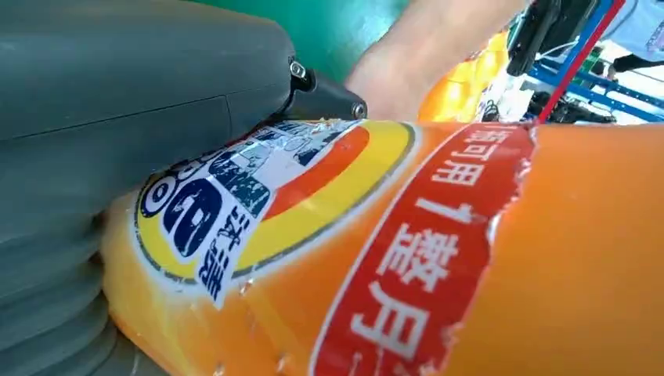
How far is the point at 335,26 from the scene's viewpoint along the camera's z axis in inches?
11.46

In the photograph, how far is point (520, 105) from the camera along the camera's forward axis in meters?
1.03

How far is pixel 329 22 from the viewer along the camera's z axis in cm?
28.3
